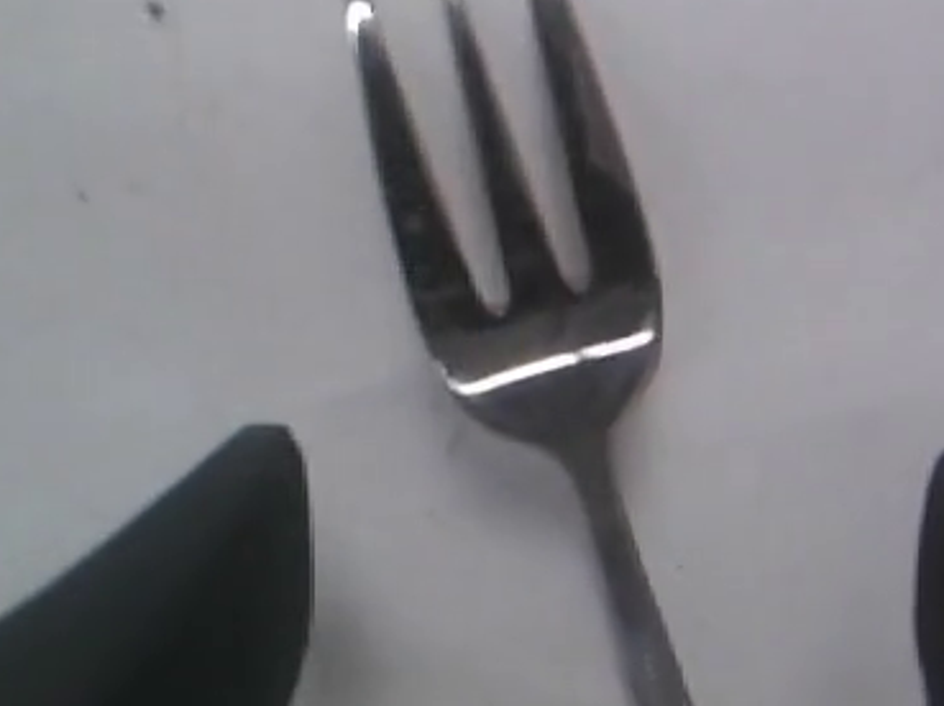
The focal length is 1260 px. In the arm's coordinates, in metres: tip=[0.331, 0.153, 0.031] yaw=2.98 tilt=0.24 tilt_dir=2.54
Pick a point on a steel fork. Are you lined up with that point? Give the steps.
Steel fork: pixel (518, 272)
Going straight down, the gripper lands at: (586, 455)
Offset right in the picture ~ -0.007 m
Offset up in the picture ~ 0.022 m
Picture right, in the arm's axes = (cos(yaw), sin(yaw)) = (cos(2.98), sin(2.98)) = (-0.987, 0.161)
Picture up, in the arm's axes = (-sin(yaw), cos(yaw)) = (-0.161, -0.987)
Move = offset right * picture right + offset up * picture up = -0.007 * (-0.987, 0.161) + 0.022 * (-0.161, -0.987) = (0.003, -0.023) m
Target = tip + move = (0.331, 0.153) + (0.003, -0.023) = (0.334, 0.130) m
Distance to move = sqrt(0.003**2 + (-0.023)**2) = 0.023 m
Lined up (within 0.02 m)? 0.023 >= 0.02, so no
